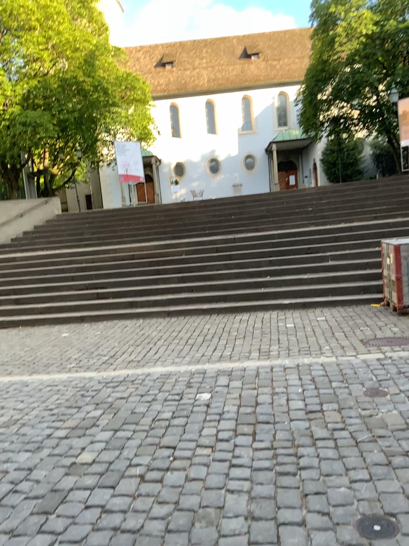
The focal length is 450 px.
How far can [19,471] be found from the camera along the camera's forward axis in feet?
9.27

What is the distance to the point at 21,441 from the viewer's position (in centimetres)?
331

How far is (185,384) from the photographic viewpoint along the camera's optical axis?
438 cm

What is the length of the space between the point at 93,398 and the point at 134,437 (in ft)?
3.66

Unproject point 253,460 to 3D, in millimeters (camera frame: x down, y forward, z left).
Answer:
(1148, 2686, -296)

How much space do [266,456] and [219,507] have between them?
0.60 meters

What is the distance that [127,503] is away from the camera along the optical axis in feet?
7.70

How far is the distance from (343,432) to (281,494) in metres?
0.86

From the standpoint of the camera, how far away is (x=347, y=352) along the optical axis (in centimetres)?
484

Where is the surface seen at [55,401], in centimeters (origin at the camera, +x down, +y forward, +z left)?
(124, 420, 137)

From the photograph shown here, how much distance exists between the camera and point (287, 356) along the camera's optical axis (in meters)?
4.91

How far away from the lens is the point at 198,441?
3.02 meters

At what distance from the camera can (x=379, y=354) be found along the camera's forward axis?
4660 mm

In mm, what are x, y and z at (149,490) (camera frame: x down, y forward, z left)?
(1206, 2445, 294)

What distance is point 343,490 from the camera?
89.4 inches
